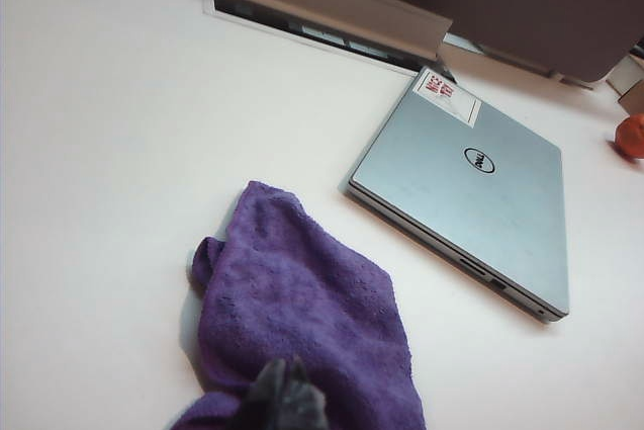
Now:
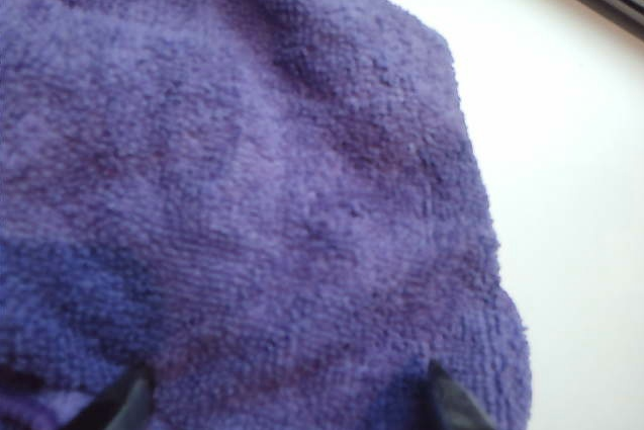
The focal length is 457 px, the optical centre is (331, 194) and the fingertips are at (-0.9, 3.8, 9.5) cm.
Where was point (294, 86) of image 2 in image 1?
[331, 287]
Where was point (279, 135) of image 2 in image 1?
[327, 302]
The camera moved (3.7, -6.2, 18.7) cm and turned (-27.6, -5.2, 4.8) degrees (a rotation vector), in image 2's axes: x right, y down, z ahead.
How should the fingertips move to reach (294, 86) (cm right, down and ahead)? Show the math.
Same point in image 1: (331, 287)
Lens distortion: small
Corrected for the turn = (331, 287) rotated by (27.6, 5.2, -4.8) degrees = (372, 60)
Disparity in x = 372 - 294 = 78 px
Pixels from centre = 372 - 331 = 41 px
Depth = (focal length * move right - pixels from centre * move ahead) / disparity = (457 * 3.7 - 41 * 18.7) / 78 = (1690.9 - 766.7) / 78 = 924.2 / 78 = 11.8 cm
Right of the camera = (x - centre x) * depth / focal length = (294 - 331) * 11.8 / 457 = -1.0 cm
Down from the camera = (y - centre y) * depth / focal length = (86 - 194) * 11.8 / 457 = -2.8 cm
Offset = (right, down, depth) - fingertips = (-1.0, -2.8, 11.8) - (-0.9, 3.8, 9.5) = (-0.1, -6.6, 2.3) cm
Would closing now pinch that exact spot? no
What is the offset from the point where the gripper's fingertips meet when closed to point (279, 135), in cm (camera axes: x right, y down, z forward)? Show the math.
Same point in image 1: (327, 302)
Lens distortion: small
Corrected for the turn = (327, 302) rotated by (27.6, 5.2, -4.8) degrees = (369, 76)
Disparity in x = 369 - 279 = 90 px
Pixels from centre = 369 - 331 = 38 px
Depth = (focal length * move right - pixels from centre * move ahead) / disparity = (457 * 3.7 - 38 * 18.7) / 90 = (1690.9 - 710.6) / 90 = 980.3 / 90 = 10.9 cm
Right of the camera = (x - centre x) * depth / focal length = (279 - 331) * 10.9 / 457 = -1.2 cm
Down from the camera = (y - centre y) * depth / focal length = (135 - 194) * 10.9 / 457 = -1.4 cm
Offset = (right, down, depth) - fingertips = (-1.2, -1.4, 10.9) - (-0.9, 3.8, 9.5) = (-0.3, -5.2, 1.4) cm
Would closing now pinch that exact spot? no
